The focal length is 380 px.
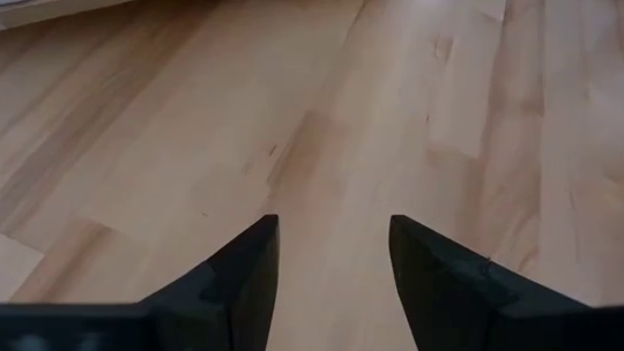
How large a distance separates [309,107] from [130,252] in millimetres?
154

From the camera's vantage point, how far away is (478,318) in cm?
6.4

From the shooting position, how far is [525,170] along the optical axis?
0.964ft

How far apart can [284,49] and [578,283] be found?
272mm

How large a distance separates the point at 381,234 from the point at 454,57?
19.6cm

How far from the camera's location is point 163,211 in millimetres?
219

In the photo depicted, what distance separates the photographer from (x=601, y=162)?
1.037 ft

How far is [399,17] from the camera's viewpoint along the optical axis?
35.2 cm

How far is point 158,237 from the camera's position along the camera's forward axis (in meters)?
0.211

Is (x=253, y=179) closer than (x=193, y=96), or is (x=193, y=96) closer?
(x=253, y=179)

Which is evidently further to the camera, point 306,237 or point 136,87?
point 136,87

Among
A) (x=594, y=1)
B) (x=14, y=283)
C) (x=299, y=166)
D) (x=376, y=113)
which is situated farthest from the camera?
(x=594, y=1)

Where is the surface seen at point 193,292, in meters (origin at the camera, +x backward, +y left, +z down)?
(-0.062, 0.020, 0.019)

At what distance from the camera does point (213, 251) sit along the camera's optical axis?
8.43 inches

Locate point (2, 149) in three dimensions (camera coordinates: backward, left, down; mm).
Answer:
(-215, 183, -15)

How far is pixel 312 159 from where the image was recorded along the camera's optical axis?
0.843ft

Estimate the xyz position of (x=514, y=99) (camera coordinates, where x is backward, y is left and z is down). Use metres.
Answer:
(-0.331, -0.179, -0.067)

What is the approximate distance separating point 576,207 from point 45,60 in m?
0.400

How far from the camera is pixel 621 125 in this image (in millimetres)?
344

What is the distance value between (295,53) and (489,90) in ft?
0.569

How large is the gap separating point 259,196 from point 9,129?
0.157 meters

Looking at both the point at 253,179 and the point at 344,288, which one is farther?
the point at 253,179

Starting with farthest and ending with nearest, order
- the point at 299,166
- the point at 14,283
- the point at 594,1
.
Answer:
the point at 594,1 > the point at 299,166 > the point at 14,283
